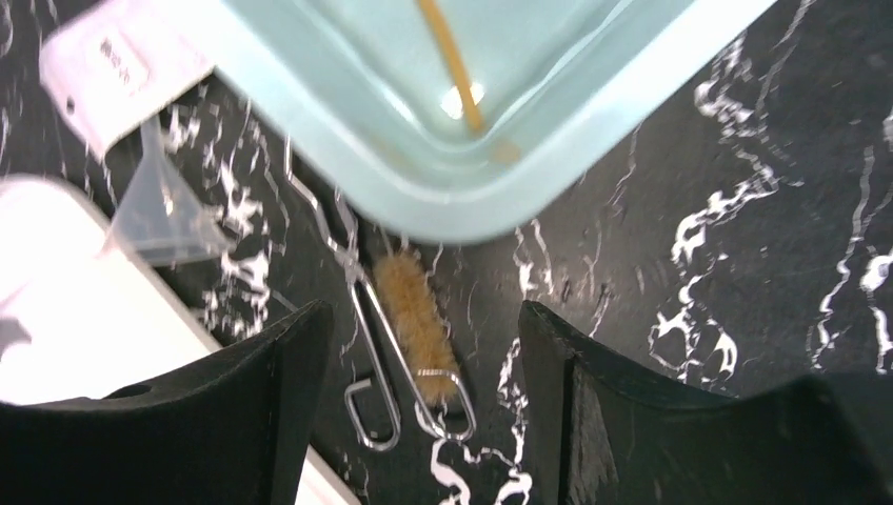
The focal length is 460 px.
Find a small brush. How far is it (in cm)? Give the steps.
Position in the image: (401, 283)
Endpoints: (397, 335), (439, 320)
Size in the image = sqrt((439 - 397)^2 + (335 - 320)^2) = 45 px
Physical size ≈ 2.5 cm
Depth = focal length * physical size / size in the image = 460 * 2.5 / 45 = 25.6 cm
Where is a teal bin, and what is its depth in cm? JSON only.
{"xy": [578, 63], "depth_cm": 22.1}
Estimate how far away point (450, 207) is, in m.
0.102
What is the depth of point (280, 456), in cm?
10.0
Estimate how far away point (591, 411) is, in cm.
7.7
